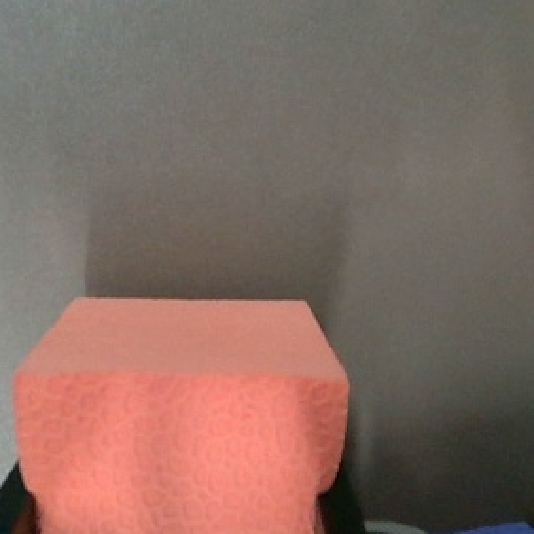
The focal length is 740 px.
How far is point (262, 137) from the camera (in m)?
0.191
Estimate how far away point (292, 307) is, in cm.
17.4
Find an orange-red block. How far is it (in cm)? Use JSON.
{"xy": [182, 423], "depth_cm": 12.9}
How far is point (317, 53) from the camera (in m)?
0.188
